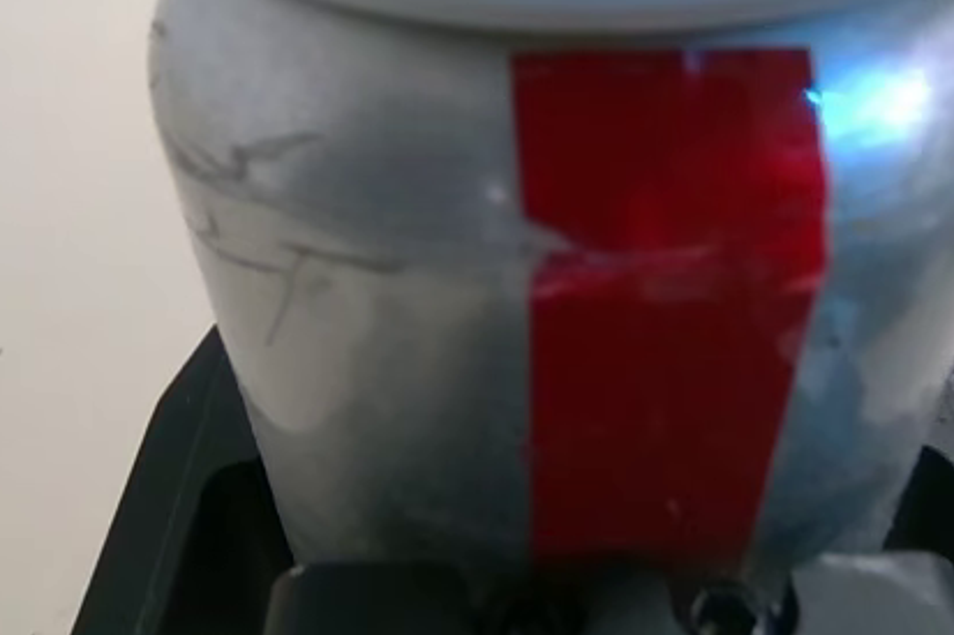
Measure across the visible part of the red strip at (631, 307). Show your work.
Physical span ≈ 1.8 cm
Edge pixels: (529, 310), (811, 304)
Span in pixels = √((811 − 529)² + (310 − 304)²) = 282 px
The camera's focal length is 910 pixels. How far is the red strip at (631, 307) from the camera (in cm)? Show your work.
Depth = focal length × physical span / span in pixels = 910 × 1.8 / 282 = 5.8 cm
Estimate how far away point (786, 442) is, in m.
0.063
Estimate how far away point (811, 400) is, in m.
0.062
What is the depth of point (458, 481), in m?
0.065
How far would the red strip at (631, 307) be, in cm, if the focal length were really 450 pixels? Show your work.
Depth = focal length × physical span / span in pixels = 450 × 1.8 / 282 = 2.9 cm
